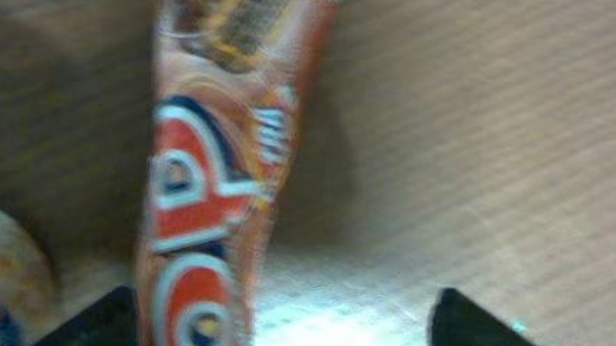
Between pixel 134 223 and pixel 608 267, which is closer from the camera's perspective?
pixel 134 223

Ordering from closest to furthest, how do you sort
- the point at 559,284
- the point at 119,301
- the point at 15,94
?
the point at 119,301 < the point at 15,94 < the point at 559,284

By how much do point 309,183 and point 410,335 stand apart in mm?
55

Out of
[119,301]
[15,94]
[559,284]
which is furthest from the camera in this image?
[559,284]

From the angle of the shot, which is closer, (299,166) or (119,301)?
(119,301)

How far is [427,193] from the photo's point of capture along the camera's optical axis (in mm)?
135

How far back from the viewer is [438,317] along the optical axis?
9.6cm

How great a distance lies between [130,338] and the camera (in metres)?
0.095

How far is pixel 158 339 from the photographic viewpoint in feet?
0.297

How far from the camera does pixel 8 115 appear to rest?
11.6 cm

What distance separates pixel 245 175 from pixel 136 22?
0.057 m

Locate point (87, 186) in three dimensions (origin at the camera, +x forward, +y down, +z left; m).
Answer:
(0.120, 0.004, 0.060)

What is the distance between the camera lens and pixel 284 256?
0.425 ft

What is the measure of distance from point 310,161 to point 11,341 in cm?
8.3

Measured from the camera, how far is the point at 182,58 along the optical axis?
0.333 ft

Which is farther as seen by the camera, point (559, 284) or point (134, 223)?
point (559, 284)

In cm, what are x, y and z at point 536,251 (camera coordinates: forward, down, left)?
(14.1, 2.4, -6.9)

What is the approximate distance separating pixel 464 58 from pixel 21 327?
0.134 metres

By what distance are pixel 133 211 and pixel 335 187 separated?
57mm

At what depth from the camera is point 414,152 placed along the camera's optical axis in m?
0.133

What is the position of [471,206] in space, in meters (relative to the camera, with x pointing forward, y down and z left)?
(0.137, 0.010, -0.048)

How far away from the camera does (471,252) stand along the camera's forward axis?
138 mm

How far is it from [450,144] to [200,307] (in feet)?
0.279
